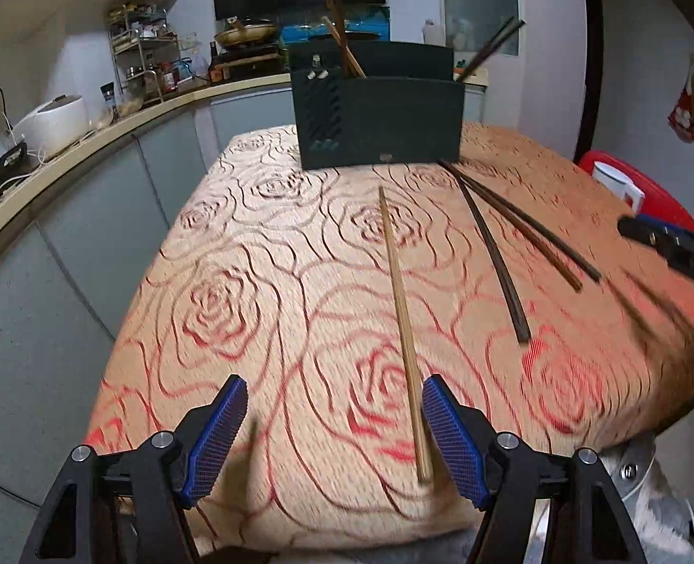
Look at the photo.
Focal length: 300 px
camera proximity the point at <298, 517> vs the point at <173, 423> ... The point at <298, 517>
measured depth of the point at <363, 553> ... 8.4 centimetres
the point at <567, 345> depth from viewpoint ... 15.1 centimetres
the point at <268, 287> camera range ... 19.8 centimetres
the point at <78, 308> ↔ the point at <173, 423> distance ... 54.9 centimetres
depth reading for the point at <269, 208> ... 28.4 centimetres
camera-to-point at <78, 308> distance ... 43.3 centimetres
